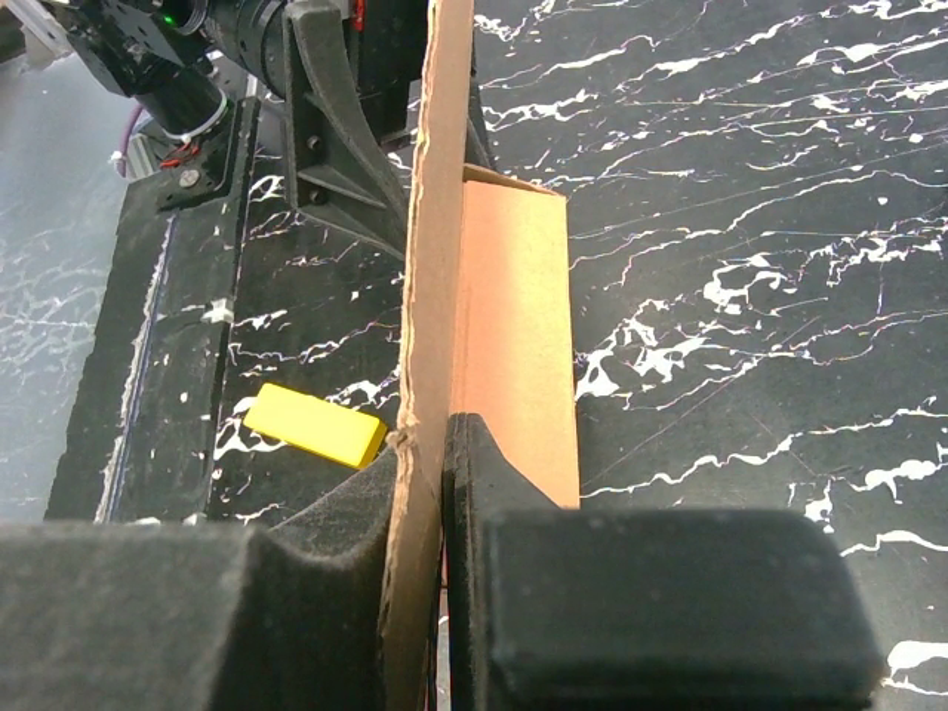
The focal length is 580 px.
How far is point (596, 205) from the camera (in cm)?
36.9
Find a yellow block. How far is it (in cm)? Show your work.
Location: (336, 433)
Edge pixels: (306, 449), (323, 400)
Size in the image = √((323 - 306)² + (449 - 400)²) = 52 px
Physical size ≈ 3.0 cm
Depth = focal length · physical size / size in the image = 580 · 3.0 / 52 = 33.5 cm
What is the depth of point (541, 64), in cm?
44.7
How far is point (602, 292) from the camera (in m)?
0.339
